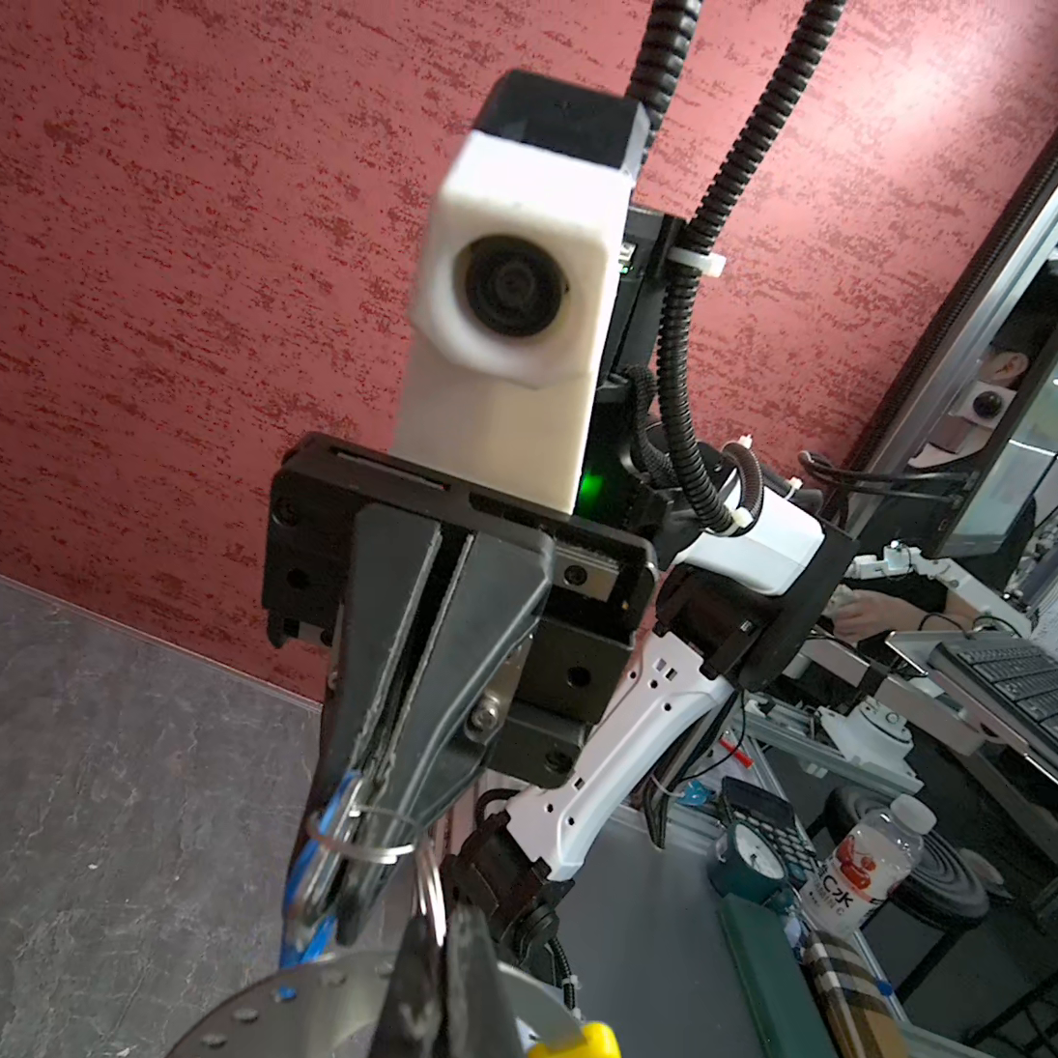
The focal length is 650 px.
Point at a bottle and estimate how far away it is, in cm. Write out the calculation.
Location: (872, 859)
Opposite edges: (815, 925), (921, 804)
Size in the image = sqrt((921 - 815)^2 + (925 - 804)^2) = 161 px
Physical size: about 17.7 cm
Depth = focal length * physical size / size in the image = 650 * 17.7 / 161 = 71.5 cm
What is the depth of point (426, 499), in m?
0.161
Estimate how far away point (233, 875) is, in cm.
57.0
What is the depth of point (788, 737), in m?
1.236
